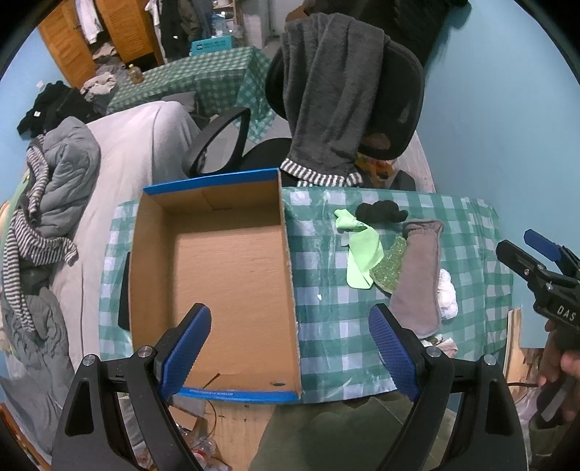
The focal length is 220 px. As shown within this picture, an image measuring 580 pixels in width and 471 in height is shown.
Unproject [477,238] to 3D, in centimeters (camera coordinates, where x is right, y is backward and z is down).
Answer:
(44.8, -38.8, -1.5)

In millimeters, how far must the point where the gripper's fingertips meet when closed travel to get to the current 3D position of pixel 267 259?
246

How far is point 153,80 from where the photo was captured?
42.05 inches

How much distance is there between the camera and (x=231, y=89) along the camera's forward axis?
1.157 meters

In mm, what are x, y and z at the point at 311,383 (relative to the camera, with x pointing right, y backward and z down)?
(38, -316, 230)

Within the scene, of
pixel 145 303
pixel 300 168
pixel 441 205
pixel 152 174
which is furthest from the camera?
pixel 152 174

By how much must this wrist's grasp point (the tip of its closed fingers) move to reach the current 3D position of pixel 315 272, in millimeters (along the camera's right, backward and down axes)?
(45, -238, 13)

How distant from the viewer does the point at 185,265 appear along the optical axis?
0.368m

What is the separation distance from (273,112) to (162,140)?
85.8cm

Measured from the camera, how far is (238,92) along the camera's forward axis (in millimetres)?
1162

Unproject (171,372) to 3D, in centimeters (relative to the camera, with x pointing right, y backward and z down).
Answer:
(-4.6, -6.7, 5.0)

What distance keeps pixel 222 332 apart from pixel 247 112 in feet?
2.060

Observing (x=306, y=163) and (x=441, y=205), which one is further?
(x=306, y=163)

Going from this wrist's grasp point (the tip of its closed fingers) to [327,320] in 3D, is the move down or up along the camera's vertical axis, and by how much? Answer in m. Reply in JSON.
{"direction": "down", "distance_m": 0.090}

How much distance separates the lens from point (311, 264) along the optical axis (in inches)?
14.67

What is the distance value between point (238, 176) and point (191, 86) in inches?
52.69

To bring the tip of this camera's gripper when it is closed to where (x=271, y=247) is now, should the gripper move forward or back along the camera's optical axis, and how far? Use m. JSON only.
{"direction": "forward", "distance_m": 0.249}

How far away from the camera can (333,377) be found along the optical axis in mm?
318

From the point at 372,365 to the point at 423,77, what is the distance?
0.643 m

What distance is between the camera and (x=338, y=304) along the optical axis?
0.354 meters

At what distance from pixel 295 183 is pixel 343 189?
0.282 metres

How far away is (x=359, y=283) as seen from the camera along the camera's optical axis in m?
0.362

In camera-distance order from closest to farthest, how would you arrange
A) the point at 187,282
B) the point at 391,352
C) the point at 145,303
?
1. the point at 391,352
2. the point at 145,303
3. the point at 187,282

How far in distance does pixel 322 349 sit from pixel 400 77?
0.626 metres

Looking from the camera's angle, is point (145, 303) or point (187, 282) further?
point (187, 282)

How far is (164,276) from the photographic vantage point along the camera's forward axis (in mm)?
348

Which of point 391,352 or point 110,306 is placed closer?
point 391,352
